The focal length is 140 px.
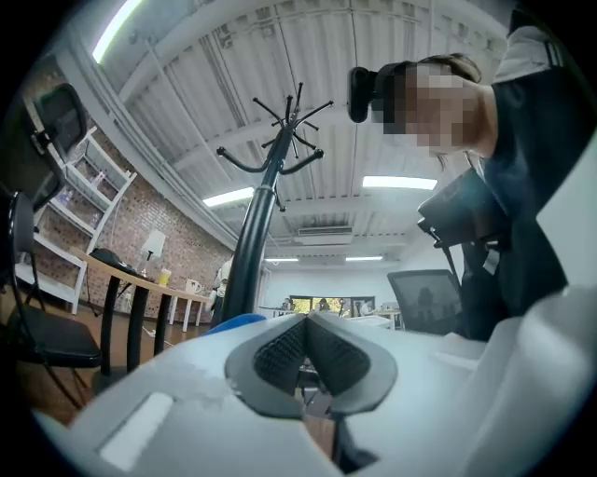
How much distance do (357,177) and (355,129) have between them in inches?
35.44

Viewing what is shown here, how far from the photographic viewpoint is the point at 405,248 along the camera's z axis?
14.602 ft

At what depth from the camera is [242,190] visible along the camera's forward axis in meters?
2.049

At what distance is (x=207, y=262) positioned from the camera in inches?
129.80

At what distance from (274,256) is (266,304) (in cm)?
185.7

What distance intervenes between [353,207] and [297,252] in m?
2.813

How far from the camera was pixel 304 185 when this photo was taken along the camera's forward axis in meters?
2.699

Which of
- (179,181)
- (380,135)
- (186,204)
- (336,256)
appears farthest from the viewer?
(336,256)

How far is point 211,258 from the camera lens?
3.437 meters

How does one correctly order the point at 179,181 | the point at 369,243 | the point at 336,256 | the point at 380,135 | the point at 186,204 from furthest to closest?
the point at 336,256, the point at 369,243, the point at 186,204, the point at 179,181, the point at 380,135

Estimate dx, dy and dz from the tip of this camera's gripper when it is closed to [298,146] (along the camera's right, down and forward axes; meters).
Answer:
(-0.106, -1.565, 1.828)

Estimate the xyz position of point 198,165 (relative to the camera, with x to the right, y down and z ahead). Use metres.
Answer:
(-2.087, -1.529, 2.149)

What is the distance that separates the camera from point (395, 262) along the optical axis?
4804 millimetres

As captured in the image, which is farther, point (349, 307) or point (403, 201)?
point (349, 307)

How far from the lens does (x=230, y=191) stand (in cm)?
208.7

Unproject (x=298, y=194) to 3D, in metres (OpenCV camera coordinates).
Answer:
(-0.134, -1.057, 2.912)

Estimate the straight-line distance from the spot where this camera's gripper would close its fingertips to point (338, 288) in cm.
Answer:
517.5

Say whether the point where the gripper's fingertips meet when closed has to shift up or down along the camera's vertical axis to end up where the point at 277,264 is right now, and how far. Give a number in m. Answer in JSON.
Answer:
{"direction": "down", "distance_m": 0.748}

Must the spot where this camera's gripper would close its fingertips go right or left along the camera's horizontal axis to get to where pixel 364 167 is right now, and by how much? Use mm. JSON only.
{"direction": "right", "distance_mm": 1025}

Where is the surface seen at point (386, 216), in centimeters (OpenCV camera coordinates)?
(213.6, -70.8, 336.9)

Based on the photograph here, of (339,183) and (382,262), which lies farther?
(382,262)

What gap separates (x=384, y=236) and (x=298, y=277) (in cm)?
338.1

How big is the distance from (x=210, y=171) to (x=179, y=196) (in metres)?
0.912

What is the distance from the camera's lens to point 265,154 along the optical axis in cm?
206.5

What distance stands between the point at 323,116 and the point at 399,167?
5.385 feet

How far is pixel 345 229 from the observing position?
11.809 ft
